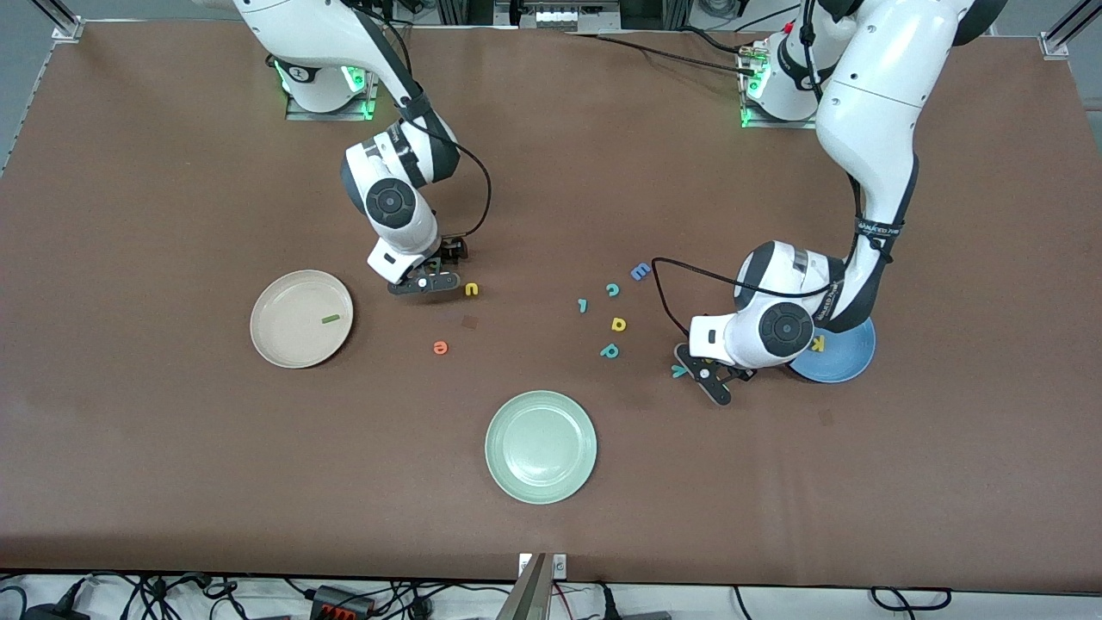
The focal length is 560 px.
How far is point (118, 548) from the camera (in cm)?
97.0
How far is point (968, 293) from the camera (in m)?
1.128
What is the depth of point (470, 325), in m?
1.108
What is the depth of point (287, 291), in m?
1.125
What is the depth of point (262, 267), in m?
1.152
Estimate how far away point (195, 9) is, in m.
2.403
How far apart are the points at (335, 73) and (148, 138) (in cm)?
45.2
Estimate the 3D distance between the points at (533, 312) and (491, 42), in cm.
67.3
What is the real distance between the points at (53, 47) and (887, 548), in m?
2.083
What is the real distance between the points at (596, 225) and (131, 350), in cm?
95.1
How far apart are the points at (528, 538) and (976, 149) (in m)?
1.264
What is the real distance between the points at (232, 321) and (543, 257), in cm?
63.2
